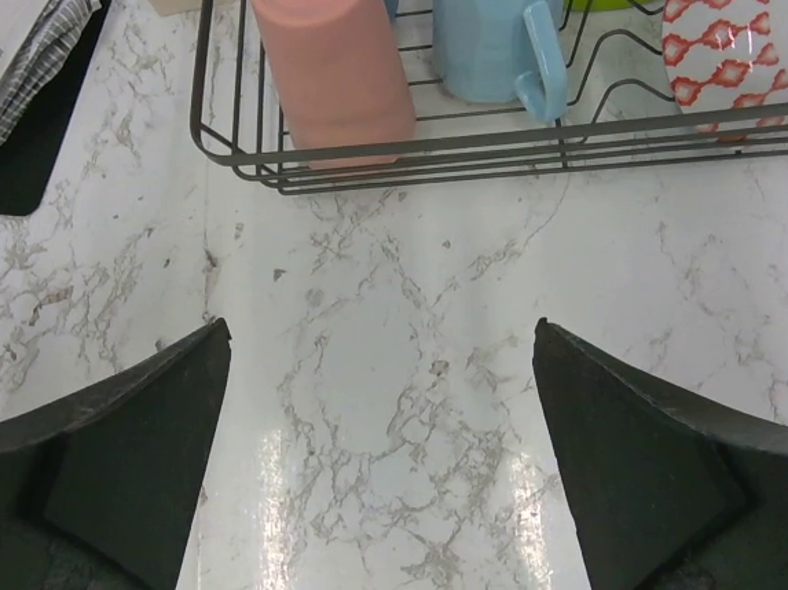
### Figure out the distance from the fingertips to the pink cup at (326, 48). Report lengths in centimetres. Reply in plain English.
The distance from the fingertips to the pink cup at (326, 48) is 17.1 cm.

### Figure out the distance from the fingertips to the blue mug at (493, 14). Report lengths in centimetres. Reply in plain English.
The distance from the fingertips to the blue mug at (493, 14) is 21.7 cm.

